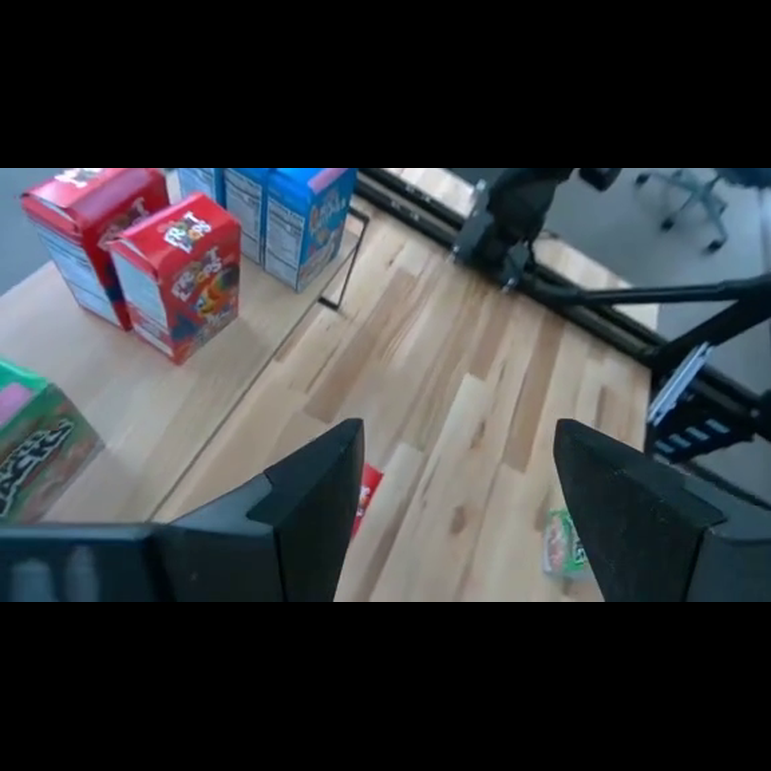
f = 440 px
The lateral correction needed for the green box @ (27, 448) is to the left.
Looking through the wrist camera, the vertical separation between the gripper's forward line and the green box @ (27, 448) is 67 mm down.
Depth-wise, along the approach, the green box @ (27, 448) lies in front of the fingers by 106 mm.
